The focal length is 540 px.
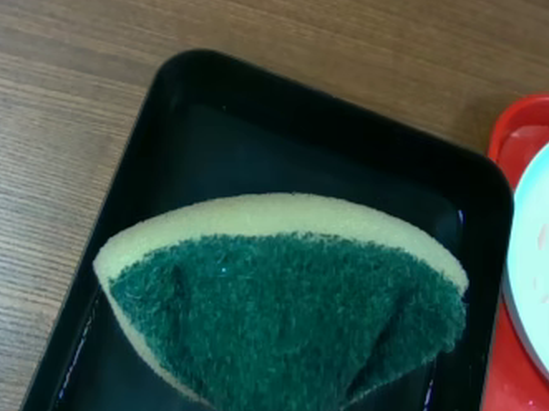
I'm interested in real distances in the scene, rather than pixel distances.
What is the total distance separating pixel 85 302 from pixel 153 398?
54 millimetres

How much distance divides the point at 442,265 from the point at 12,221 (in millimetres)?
231

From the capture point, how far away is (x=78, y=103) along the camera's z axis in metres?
0.280

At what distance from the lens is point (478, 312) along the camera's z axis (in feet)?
0.855

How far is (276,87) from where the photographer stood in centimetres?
26.4

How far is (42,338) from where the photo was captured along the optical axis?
0.243 metres

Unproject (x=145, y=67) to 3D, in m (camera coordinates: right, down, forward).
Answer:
(-0.069, -0.074, 0.294)

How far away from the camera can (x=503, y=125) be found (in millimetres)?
311

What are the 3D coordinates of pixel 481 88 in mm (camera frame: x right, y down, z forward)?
(130, -73, 337)

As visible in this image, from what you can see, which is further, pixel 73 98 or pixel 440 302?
pixel 73 98

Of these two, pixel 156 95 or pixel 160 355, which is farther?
pixel 156 95

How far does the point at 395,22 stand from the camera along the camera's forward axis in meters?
0.338

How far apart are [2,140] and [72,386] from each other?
0.408 ft

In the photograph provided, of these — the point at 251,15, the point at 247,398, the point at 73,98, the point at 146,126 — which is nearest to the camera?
the point at 247,398

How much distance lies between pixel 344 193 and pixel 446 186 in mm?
57

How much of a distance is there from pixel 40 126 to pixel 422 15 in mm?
236

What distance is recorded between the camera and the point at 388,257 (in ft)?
0.247

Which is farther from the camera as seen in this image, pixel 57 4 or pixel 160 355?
pixel 57 4

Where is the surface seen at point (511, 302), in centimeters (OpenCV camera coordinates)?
(13.0, 5.3, 28.9)

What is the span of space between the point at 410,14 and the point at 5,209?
26.0 centimetres

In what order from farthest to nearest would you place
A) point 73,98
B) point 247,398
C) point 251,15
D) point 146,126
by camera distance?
point 251,15, point 73,98, point 146,126, point 247,398

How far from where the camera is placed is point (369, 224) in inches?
2.98

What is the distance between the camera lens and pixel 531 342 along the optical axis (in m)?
0.280
